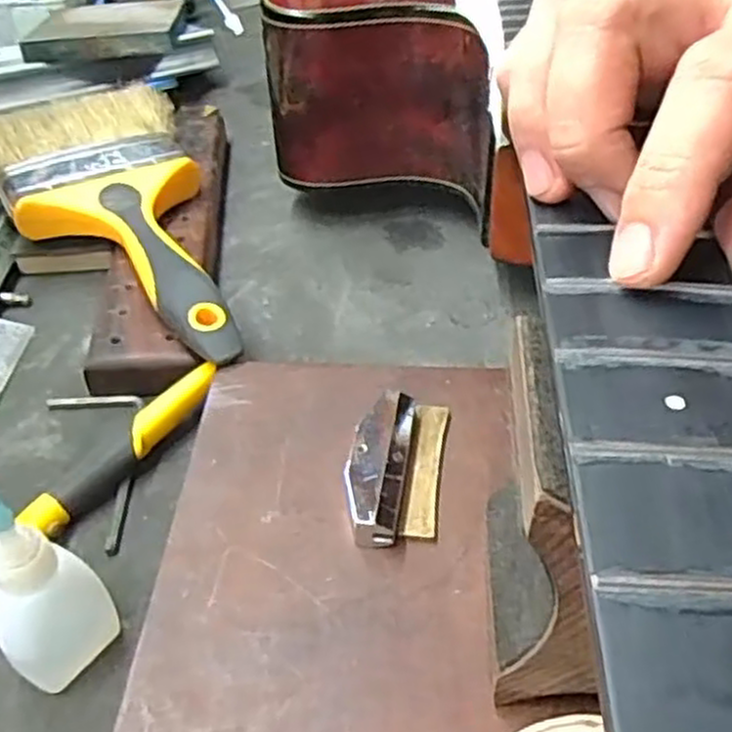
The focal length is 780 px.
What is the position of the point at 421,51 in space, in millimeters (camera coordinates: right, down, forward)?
(28, -158, 392)

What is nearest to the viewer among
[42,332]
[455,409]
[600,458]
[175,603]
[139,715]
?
[600,458]

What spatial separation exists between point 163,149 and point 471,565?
11.90 inches

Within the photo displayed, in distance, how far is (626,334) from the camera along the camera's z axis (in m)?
0.179

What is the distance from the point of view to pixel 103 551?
29.3 cm

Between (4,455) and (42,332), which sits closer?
(4,455)

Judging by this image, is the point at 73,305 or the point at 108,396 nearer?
the point at 108,396

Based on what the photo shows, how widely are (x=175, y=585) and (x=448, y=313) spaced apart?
0.203 meters

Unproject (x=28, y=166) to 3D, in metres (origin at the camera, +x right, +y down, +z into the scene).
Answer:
(-0.179, -0.106, 0.414)

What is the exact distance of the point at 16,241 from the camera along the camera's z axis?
41.8 cm

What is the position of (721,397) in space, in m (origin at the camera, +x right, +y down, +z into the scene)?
(0.075, 0.007, 0.163)

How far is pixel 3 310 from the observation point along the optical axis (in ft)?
1.312

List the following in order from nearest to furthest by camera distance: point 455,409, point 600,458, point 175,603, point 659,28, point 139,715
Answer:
point 600,458, point 659,28, point 139,715, point 175,603, point 455,409

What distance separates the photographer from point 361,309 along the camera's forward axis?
400mm

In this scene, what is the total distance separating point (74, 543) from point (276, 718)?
0.120 m

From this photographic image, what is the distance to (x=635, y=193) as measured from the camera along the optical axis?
7.27 inches

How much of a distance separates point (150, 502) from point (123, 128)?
244 millimetres

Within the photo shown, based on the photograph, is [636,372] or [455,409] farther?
[455,409]

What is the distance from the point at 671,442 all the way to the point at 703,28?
11.4 centimetres

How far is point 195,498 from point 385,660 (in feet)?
0.301

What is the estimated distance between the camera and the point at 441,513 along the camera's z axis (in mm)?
272

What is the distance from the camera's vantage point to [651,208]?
182 millimetres

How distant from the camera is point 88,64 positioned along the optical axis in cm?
53.4
